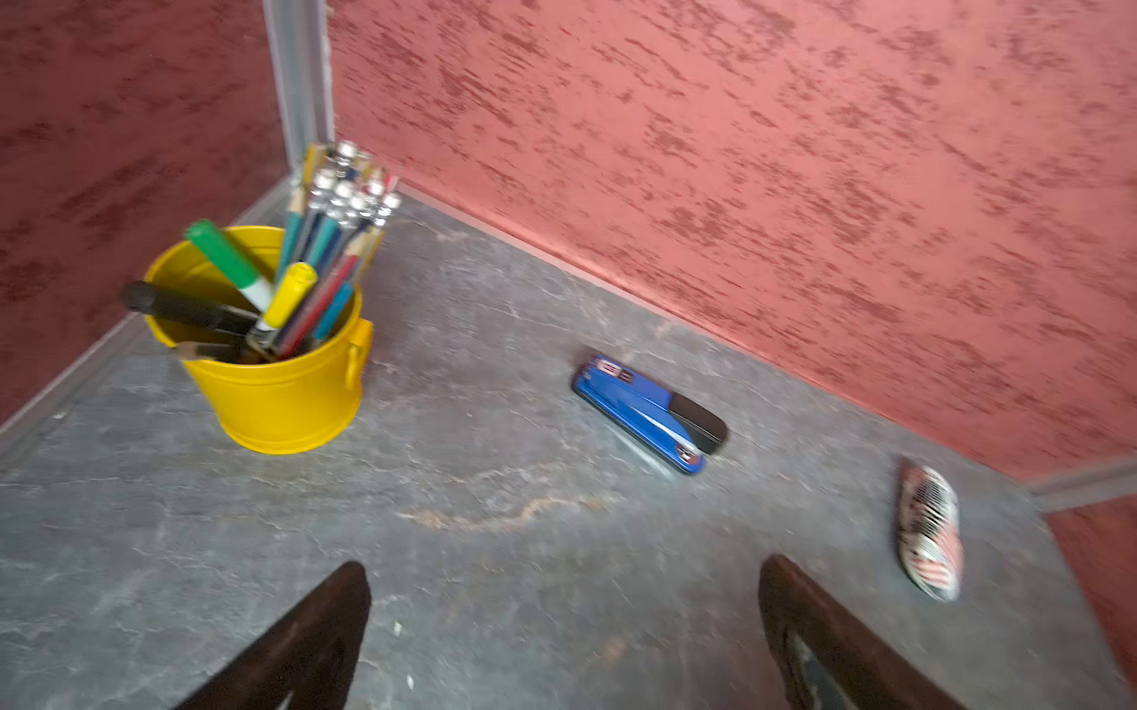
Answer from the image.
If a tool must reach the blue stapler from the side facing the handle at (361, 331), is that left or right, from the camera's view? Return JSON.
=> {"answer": "left"}
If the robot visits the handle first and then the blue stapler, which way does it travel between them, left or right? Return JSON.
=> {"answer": "right"}
